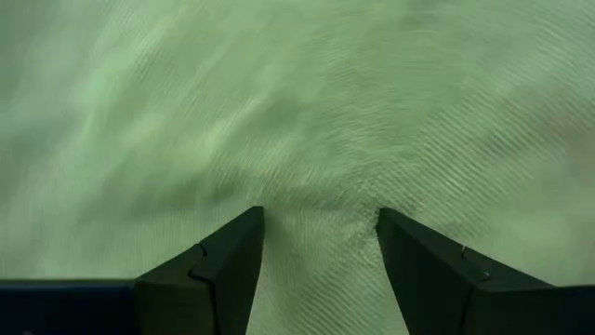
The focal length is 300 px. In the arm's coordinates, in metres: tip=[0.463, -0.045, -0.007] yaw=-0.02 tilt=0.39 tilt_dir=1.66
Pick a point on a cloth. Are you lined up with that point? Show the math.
Cloth: at (320, 216)
Where the gripper would land: (327, 223)
Offset right in the picture: about -0.002 m
Offset up in the picture: about 0.003 m
Picture right, in the arm's axes = (cos(yaw), sin(yaw)) = (cos(-0.02), sin(-0.02)) = (1.000, -0.020)
Picture up, in the arm's axes = (-sin(yaw), cos(yaw)) = (0.020, 1.000)
Move = offset right * picture right + offset up * picture up = -0.002 * (1.000, -0.020) + 0.003 * (0.020, 1.000) = (-0.002, 0.003) m
Goal = tip + move = (0.463, -0.045) + (-0.002, 0.003) = (0.461, -0.042) m
Distance to move = sqrt((-0.002)^2 + 0.003^2) = 0.004 m
Lined up (within 0.02 m)? 0.004 < 0.02, so yes
